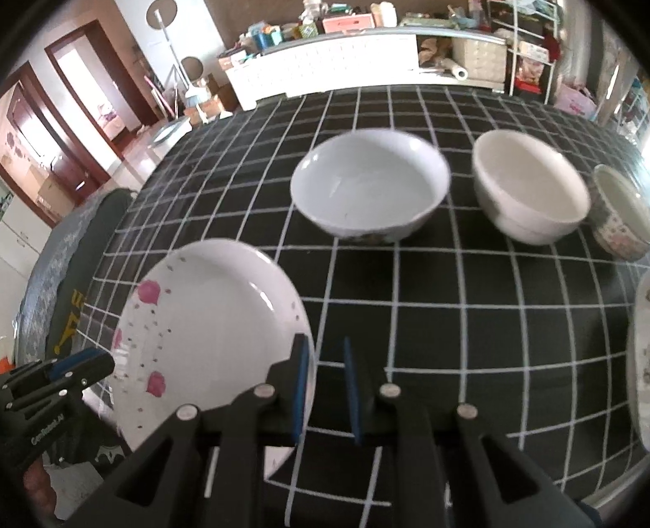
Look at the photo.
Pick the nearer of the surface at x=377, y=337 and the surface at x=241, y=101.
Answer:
surface at x=377, y=337
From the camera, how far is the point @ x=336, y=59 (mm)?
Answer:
1154
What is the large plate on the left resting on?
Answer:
A tablecloth
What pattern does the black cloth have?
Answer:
A grid of white lines
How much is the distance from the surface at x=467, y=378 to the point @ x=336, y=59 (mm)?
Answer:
1642
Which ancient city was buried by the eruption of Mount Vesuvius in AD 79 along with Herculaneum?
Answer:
Pompeii
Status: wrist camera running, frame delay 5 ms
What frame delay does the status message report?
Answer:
5 ms
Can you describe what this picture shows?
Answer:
A gripper reaches over a table set with bowls and plates, with a cluttered room and open doorways behind it.
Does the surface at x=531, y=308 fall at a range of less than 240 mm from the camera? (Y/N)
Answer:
Y
